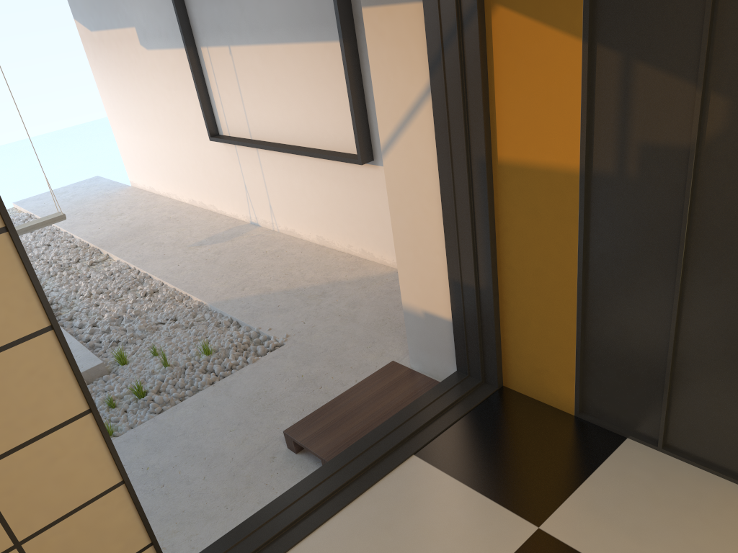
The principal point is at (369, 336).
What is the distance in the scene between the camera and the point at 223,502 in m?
2.69

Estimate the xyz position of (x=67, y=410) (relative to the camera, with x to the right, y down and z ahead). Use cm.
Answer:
(-79, 19, 166)

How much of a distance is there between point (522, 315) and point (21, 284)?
1.81 metres

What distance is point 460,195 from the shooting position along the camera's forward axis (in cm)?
249

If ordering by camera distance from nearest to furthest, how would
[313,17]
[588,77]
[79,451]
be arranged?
[79,451]
[588,77]
[313,17]

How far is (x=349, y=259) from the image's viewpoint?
469 cm

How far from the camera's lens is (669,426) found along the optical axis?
2324mm

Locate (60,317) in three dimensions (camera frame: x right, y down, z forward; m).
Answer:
(-2.27, -0.14, 4.68)

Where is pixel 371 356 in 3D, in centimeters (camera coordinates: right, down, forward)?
(1, 11, 351)

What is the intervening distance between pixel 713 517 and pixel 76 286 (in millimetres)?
4693

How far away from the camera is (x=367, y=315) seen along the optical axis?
392 centimetres

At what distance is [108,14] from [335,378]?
474cm

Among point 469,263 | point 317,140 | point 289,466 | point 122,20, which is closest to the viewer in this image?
point 469,263

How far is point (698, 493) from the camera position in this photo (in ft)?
7.18

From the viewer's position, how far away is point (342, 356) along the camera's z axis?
11.6ft

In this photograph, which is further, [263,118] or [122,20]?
[122,20]

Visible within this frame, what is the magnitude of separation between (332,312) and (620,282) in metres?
2.11

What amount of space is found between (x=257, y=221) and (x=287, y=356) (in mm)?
2341

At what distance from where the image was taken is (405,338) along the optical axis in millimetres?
3609

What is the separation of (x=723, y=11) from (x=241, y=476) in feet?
7.81

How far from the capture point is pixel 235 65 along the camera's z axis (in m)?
4.76

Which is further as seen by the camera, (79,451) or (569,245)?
(569,245)

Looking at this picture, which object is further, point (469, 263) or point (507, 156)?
point (469, 263)
